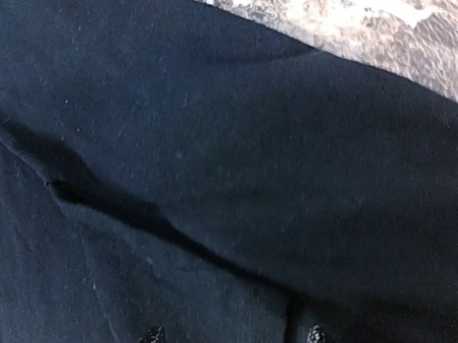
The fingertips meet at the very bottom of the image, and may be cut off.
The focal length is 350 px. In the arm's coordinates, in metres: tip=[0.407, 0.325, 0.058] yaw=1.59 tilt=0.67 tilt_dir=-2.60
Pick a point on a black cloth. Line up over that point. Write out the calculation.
Black cloth: pixel (144, 159)
Where the gripper would land: (266, 314)
Error right in the picture ≈ -0.057 m
Error up in the picture ≈ 0.061 m
Picture right, in the arm's axes = (cos(yaw), sin(yaw)) = (cos(1.59), sin(1.59)) = (-0.019, 1.000)
Picture up, in the arm's axes = (-sin(yaw), cos(yaw)) = (-1.000, -0.019)
Move = error right × picture right + error up × picture up = -0.057 × (-0.019, 1.000) + 0.061 × (-1.000, -0.019) = (-0.060, -0.058) m
New position = tip + move = (0.407, 0.325) + (-0.060, -0.058) = (0.347, 0.267) m
Length of the move = √((-0.060)² + (-0.058)²) = 0.083 m
Already lined up (within 0.02 m)? 0.083 ≥ 0.02, so no
